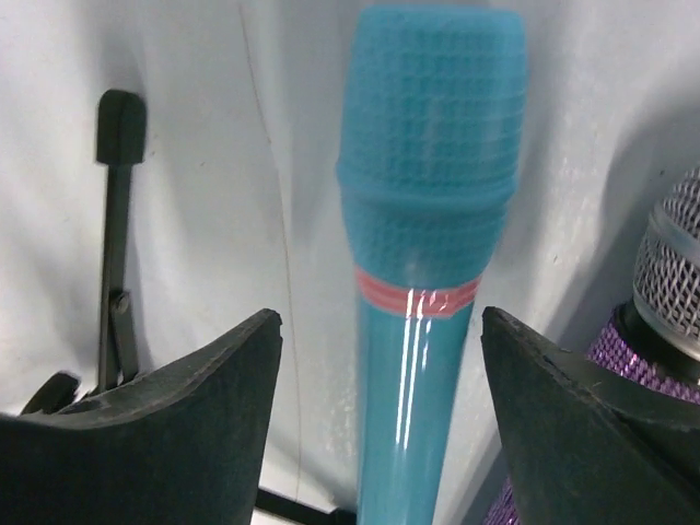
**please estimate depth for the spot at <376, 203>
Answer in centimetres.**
10.9

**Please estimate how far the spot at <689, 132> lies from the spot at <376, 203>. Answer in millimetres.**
92

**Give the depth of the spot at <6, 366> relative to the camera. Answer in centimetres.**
21.9

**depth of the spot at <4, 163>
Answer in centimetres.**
16.9

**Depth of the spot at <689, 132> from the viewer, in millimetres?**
124

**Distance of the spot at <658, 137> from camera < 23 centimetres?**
yes

